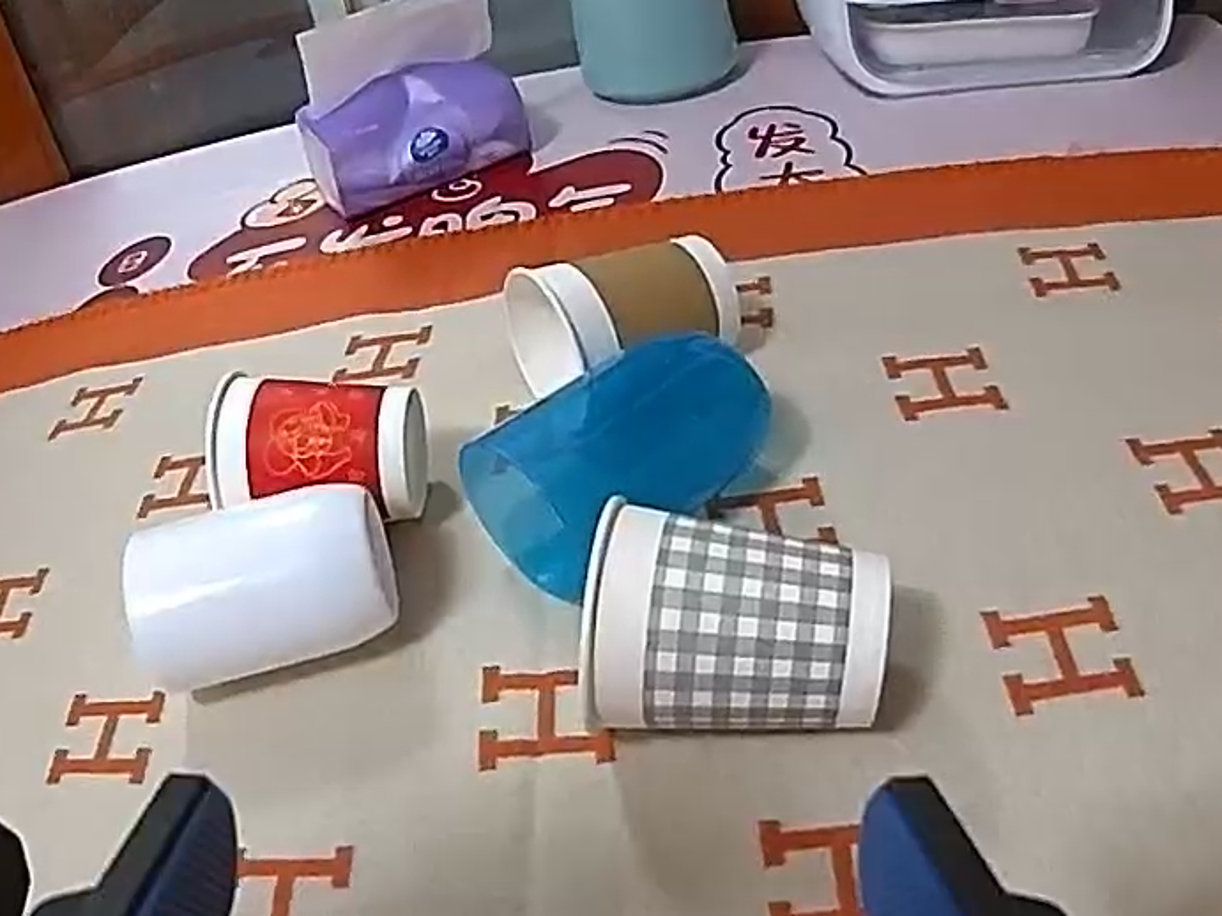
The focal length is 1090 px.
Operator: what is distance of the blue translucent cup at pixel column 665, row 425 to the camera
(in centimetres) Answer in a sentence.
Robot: Looking through the camera, the blue translucent cup at pixel column 665, row 425 is about 37.5 cm away.
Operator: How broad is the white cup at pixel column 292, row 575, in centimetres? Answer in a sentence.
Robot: A grasp on the white cup at pixel column 292, row 575 requires a jaw opening of about 5.8 cm.
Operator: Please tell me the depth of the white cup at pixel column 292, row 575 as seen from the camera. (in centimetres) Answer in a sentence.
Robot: The white cup at pixel column 292, row 575 is at a depth of 36.5 cm.
